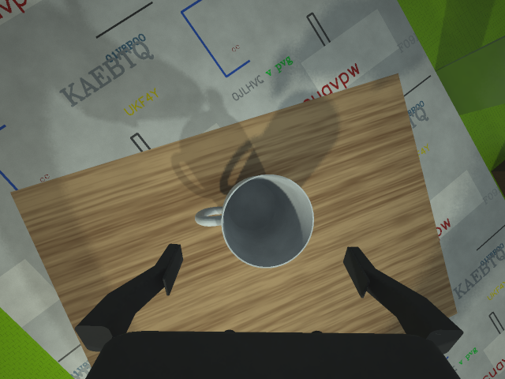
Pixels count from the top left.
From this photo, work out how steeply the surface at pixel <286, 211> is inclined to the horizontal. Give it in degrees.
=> 85
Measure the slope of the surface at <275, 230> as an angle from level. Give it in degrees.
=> 84
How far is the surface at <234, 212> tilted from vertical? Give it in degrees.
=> 90
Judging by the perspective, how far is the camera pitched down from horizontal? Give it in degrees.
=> 81
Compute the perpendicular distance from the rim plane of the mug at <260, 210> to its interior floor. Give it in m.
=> 0.108
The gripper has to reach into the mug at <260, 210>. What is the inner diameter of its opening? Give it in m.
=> 0.086
